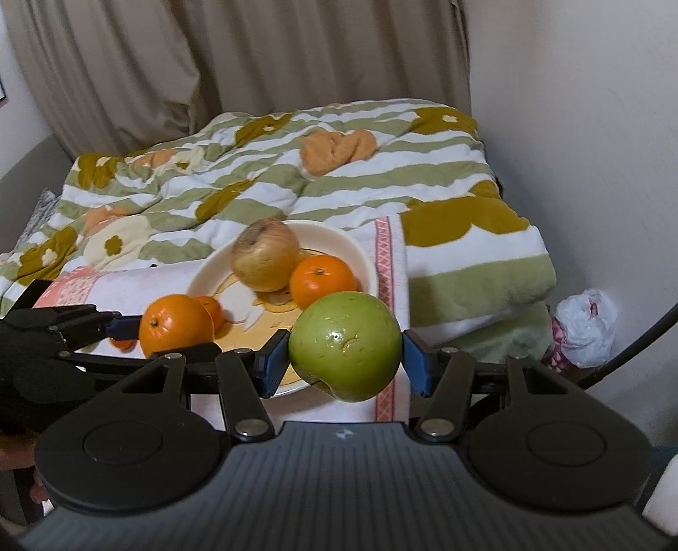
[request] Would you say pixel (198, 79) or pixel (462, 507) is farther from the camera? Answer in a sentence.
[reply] Between pixel (198, 79) and pixel (462, 507), the one lying at greater depth is pixel (198, 79).
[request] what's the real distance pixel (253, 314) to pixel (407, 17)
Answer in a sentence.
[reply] Measured in 3D, the distance from pixel (253, 314) to pixel (407, 17) is 1281 mm.
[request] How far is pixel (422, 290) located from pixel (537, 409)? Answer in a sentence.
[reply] distance from pixel (422, 290) to pixel (537, 409) is roughly 394 mm
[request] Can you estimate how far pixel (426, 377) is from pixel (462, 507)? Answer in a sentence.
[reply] As the crow flies, pixel (462, 507) to pixel (426, 377) is 63 mm.
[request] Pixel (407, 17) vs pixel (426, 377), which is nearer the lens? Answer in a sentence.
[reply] Out of pixel (407, 17) and pixel (426, 377), closest to the camera is pixel (426, 377).
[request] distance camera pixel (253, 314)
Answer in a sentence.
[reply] From the lens, pixel (253, 314) is about 302 mm away.
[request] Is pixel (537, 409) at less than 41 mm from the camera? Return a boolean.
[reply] false
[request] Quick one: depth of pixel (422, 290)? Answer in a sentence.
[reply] Relative to the camera, pixel (422, 290) sits at a depth of 442 mm.
